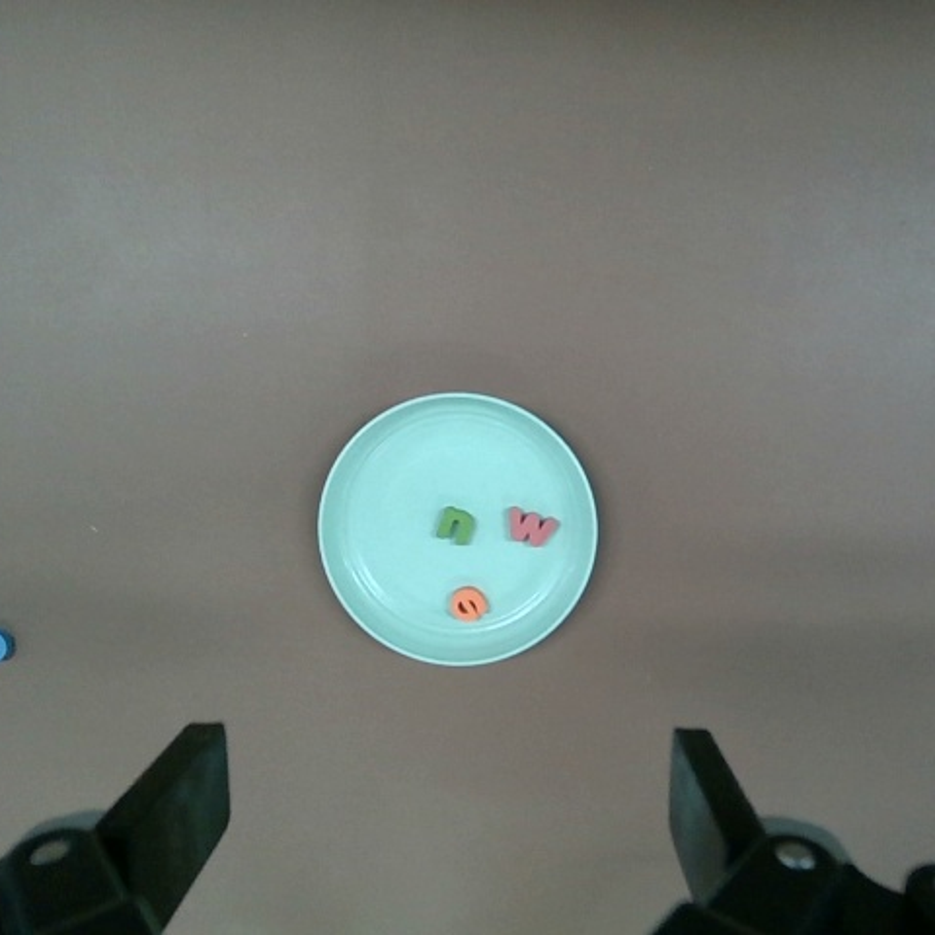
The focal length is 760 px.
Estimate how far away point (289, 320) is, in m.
0.54
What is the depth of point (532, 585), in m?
0.56
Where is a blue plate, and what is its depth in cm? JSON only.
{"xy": [468, 452], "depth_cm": 54.8}
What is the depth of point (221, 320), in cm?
54.5
